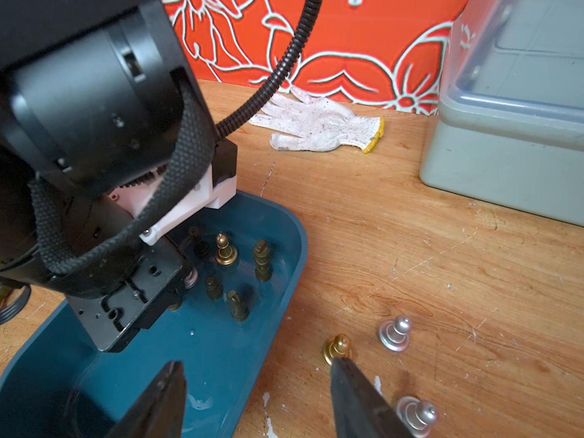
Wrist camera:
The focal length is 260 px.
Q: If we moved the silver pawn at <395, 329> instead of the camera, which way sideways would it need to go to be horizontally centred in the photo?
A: left
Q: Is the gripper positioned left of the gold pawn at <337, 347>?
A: yes
